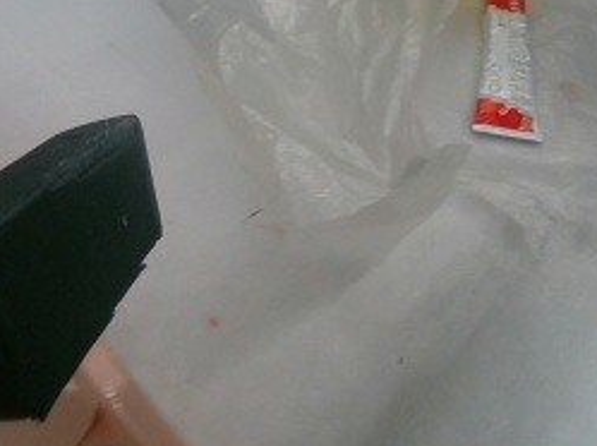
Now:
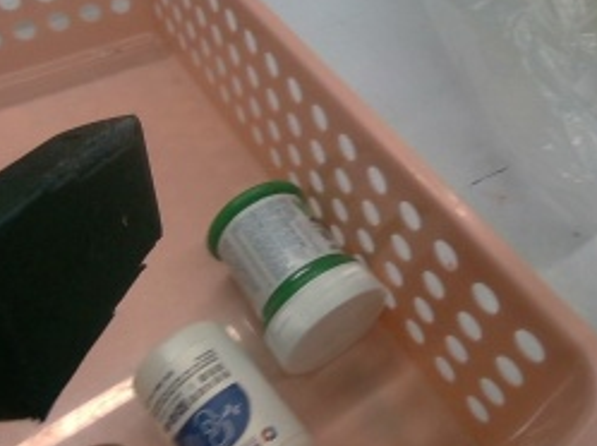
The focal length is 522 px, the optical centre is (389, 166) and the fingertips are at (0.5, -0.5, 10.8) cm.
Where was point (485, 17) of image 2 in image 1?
[201, 30]
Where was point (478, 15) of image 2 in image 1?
[193, 28]
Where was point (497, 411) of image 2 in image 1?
out of view
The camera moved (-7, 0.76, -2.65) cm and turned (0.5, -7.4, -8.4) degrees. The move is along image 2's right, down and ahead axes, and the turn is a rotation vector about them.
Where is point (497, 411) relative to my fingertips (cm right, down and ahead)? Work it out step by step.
In image 1: out of view, so can't triangulate
Depth ~ 14.7 cm
Right of the camera = (x - centre x) * depth / focal length = (497 - 389) * 14.7 / 522 = 3.0 cm
Down from the camera = (y - centre y) * depth / focal length = (411 - 166) * 14.7 / 522 = 6.9 cm
From the fingertips = (right, down, depth) - fingertips = (3.0, 6.9, 14.7) - (0.5, -0.5, 10.8) = (2.5, 7.4, 3.9) cm
Between the fingers? no
